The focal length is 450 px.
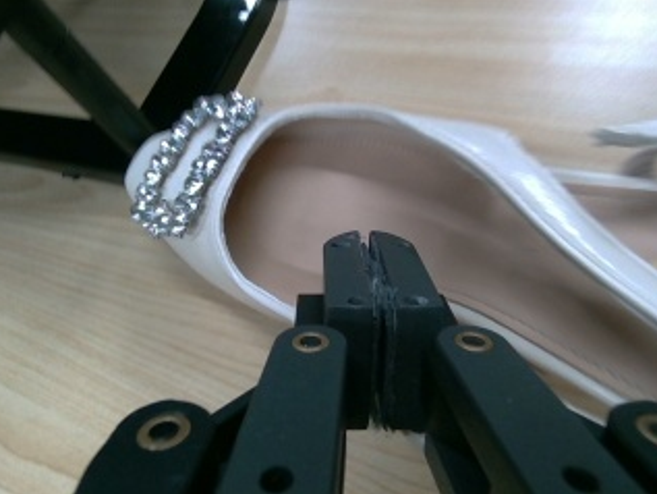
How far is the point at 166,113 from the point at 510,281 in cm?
17.2

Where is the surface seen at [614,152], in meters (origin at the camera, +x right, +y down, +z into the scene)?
(0.103, -0.034, 0.161)

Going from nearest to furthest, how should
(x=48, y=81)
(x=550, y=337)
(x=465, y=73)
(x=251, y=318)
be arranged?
1. (x=550, y=337)
2. (x=251, y=318)
3. (x=465, y=73)
4. (x=48, y=81)

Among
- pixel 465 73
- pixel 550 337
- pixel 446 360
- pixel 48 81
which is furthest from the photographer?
pixel 48 81

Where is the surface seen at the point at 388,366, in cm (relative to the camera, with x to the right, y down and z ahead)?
(1.1, 2.1, 7.9)

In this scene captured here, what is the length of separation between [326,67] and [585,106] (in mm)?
116

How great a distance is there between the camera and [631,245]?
14.6cm

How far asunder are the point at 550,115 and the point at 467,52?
0.05 meters

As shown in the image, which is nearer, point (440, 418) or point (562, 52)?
point (440, 418)

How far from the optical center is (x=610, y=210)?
6.02 inches

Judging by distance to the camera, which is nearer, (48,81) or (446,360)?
(446,360)

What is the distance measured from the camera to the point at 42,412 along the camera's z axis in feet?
0.59

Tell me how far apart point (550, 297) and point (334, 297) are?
0.293 feet

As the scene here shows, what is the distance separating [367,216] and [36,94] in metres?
0.24

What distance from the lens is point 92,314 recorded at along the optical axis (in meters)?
0.19

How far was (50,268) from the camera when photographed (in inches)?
8.33

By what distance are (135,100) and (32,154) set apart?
0.197 ft

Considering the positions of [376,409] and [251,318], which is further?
[251,318]

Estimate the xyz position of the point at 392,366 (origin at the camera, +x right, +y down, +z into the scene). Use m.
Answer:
(0.011, 0.021, 0.078)

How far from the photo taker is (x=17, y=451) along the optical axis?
17.5 centimetres

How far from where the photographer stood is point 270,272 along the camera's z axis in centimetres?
17.3

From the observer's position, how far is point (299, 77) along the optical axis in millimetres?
222

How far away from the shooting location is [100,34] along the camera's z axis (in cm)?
28.7
